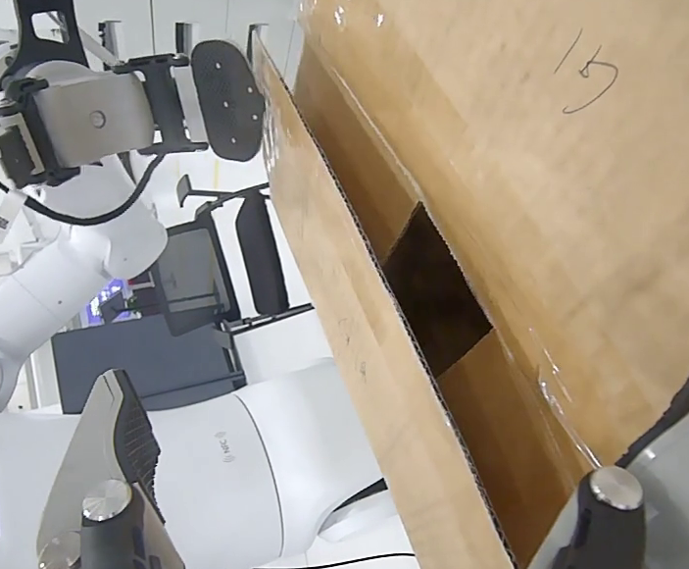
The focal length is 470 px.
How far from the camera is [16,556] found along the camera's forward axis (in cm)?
38.2

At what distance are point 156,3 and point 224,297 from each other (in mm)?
1223

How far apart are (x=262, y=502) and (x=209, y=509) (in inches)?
2.15

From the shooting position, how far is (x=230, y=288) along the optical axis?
6.286ft

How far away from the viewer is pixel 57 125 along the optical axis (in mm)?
249

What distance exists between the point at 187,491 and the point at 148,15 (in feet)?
2.67

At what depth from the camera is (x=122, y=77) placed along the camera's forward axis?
26.4 cm

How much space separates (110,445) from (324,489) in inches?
17.55

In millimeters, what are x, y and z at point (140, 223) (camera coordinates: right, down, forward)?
(-254, -68, 590)

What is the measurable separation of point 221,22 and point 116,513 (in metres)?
1.01

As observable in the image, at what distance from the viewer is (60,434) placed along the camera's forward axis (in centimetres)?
47.8

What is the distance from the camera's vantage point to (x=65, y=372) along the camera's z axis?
2.27 meters

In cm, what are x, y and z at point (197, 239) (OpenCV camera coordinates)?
(-60.6, -15.4, 195.0)

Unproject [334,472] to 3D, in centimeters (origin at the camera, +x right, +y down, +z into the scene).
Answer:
(-1.2, 21.4, 50.6)

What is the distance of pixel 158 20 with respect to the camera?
87.4 centimetres

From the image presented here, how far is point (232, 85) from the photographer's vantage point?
10.20 inches

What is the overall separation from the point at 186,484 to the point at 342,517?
0.18m

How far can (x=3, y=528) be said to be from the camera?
0.39m
